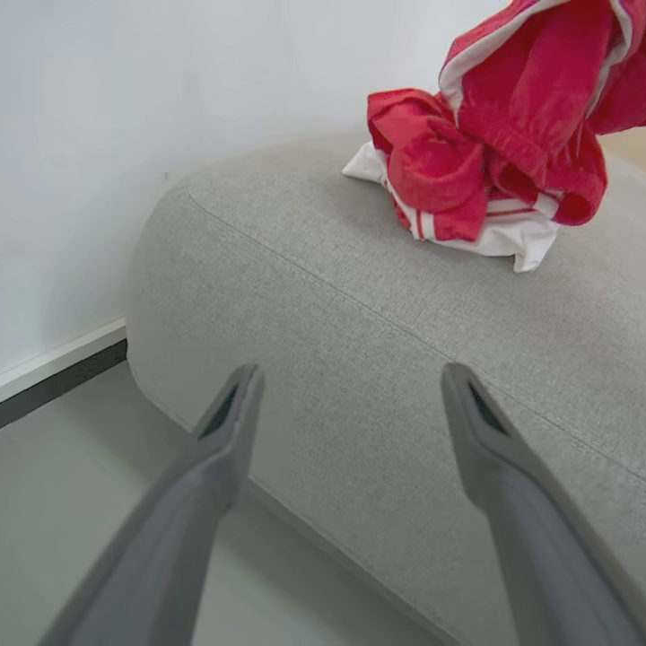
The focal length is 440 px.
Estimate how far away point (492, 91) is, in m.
0.277
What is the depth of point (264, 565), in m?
0.470
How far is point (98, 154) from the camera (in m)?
0.428
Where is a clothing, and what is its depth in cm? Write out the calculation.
Pixel: (502, 152)
Edge pixels: (473, 28), (607, 180)
Apparent span = √((607 − 473)² + (180 − 28)²) = 203 px
Physical span ≈ 13.5 cm
Distance from the camera = focal length × physical span ÷ apparent span = 440 × 13.5 ÷ 203 = 29.3 cm
